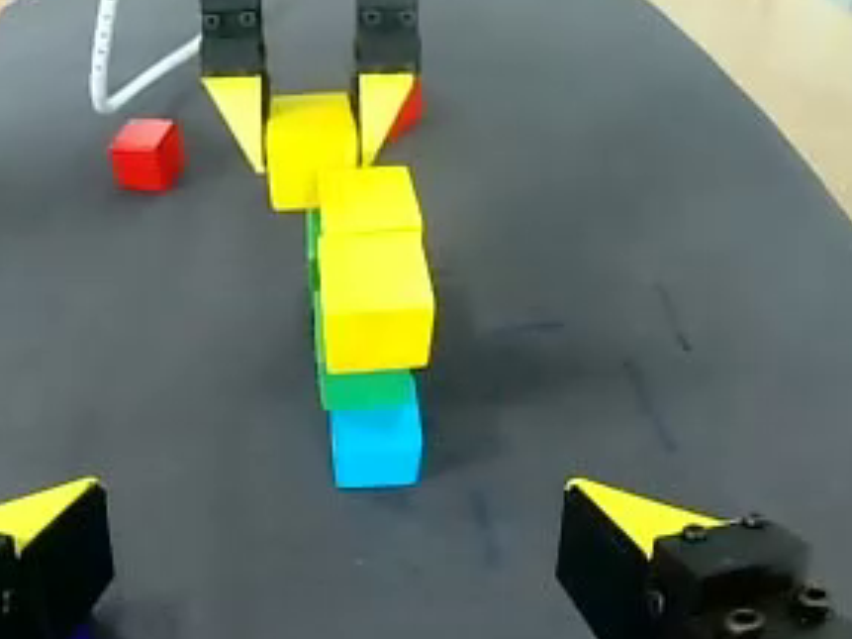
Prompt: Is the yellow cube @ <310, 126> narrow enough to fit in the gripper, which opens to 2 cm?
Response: no

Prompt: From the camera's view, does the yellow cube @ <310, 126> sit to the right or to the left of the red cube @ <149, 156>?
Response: right

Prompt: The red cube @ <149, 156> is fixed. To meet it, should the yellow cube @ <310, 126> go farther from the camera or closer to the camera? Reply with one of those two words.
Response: farther

